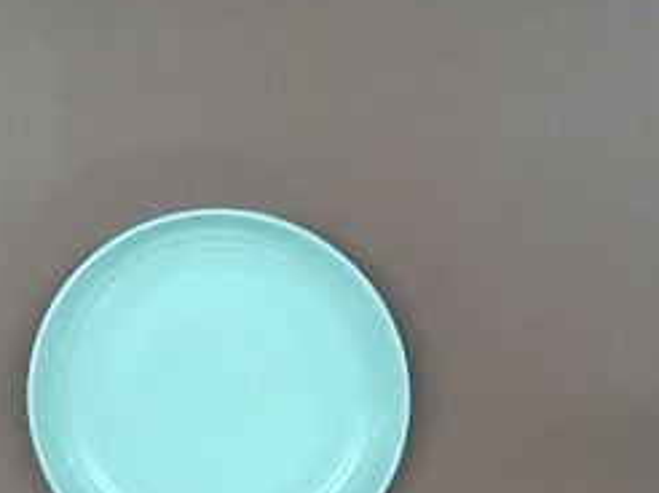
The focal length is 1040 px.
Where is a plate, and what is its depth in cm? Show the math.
Pixel: (218, 365)
Opposite edges: (28, 397), (408, 397)
Size in pixels = 408 - 28 = 380 px
True size ~ 19.9 cm
Depth = focal length * true size / size in pixels = 1040 * 19.9 / 380 = 54.5 cm
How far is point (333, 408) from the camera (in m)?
0.56
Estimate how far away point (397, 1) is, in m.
0.53
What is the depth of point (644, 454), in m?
0.56
